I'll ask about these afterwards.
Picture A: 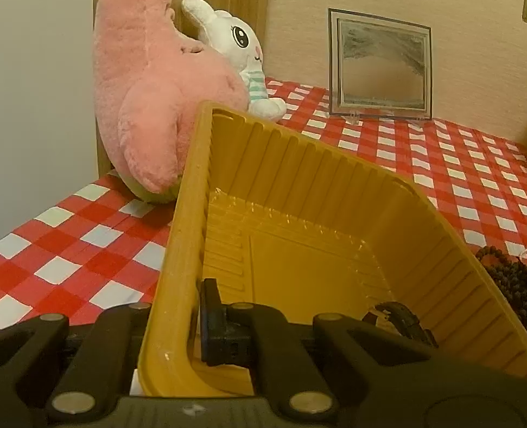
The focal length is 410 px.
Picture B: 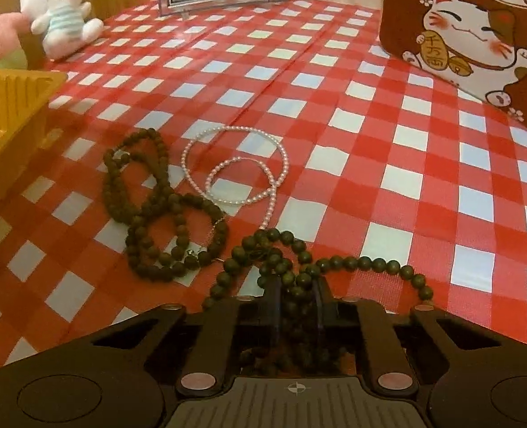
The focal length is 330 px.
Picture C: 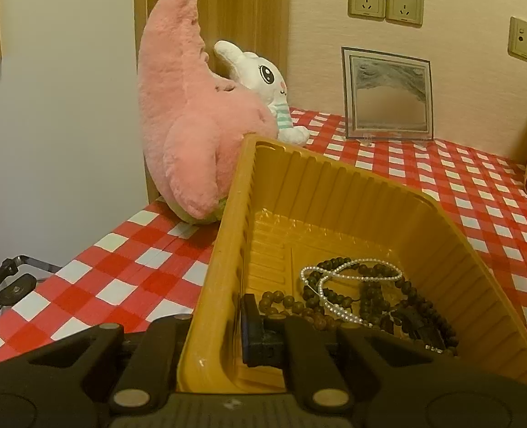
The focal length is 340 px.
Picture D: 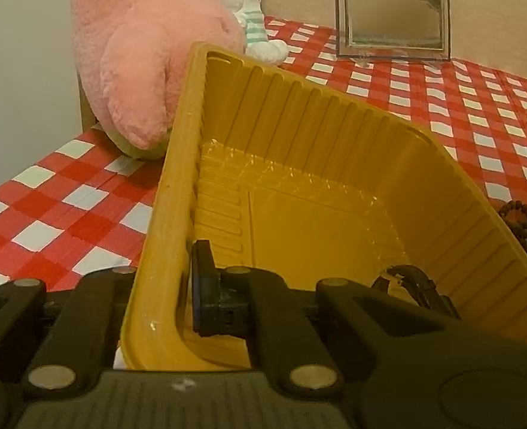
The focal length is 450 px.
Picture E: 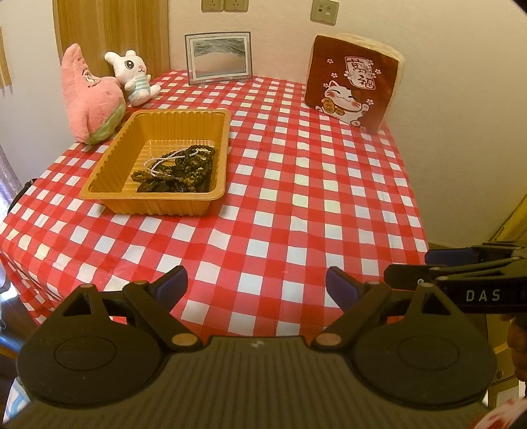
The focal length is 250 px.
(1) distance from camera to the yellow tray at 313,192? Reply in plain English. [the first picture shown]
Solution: I'd estimate 12.9 in.
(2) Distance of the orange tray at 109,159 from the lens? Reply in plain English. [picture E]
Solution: 13.7 in or so.
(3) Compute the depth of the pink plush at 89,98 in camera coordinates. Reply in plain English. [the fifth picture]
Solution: The depth is 15.2 in.
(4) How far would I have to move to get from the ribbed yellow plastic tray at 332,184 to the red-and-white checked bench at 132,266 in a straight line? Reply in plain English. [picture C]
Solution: Approximately 7.8 in.
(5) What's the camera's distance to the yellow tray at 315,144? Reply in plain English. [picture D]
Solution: It's 13.3 in away.
